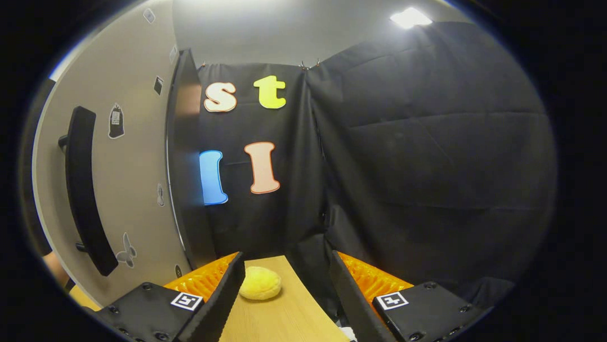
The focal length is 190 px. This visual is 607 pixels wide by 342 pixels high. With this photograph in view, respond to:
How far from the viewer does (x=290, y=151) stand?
0.89 meters

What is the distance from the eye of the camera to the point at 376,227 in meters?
0.62

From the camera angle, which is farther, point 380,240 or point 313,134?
point 313,134

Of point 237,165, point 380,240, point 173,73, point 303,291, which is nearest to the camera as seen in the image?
point 173,73

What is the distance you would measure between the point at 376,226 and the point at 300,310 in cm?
43.8

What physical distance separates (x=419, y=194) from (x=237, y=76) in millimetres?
1044

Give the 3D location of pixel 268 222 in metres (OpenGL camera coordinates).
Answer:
(-0.166, -0.285, -0.827)

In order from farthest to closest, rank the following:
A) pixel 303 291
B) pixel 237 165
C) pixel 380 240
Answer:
pixel 237 165 > pixel 380 240 > pixel 303 291

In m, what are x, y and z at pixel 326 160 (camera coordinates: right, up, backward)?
(0.110, 0.059, -0.859)

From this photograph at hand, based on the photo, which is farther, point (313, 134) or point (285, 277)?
point (313, 134)

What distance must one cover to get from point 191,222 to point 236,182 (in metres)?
0.44

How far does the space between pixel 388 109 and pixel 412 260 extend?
2.064 feet

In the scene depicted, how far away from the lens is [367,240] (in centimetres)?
66.0

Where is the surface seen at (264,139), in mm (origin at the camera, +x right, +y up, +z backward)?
(-185, 176, -850)

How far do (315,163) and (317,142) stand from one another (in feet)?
0.41

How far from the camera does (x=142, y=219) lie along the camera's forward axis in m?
0.17

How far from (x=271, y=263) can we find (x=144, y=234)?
605 mm

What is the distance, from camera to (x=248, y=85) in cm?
83.3

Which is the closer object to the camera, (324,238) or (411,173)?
(411,173)

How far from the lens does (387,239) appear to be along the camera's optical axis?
584 mm

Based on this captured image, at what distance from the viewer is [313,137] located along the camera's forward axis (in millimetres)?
885

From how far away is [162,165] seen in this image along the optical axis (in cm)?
27.0

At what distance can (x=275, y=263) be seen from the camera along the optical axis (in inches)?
25.65
